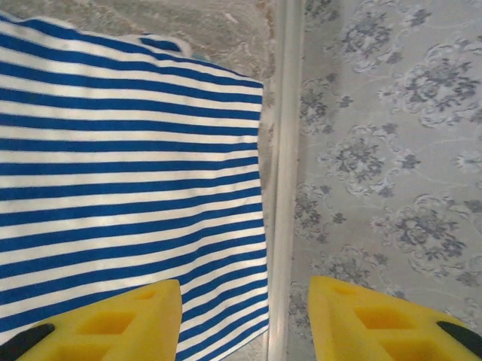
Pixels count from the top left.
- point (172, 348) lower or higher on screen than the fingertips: lower
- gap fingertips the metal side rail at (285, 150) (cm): 20.2
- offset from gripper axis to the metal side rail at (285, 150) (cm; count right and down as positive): [4.1, 2.2]
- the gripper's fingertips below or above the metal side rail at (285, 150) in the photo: below
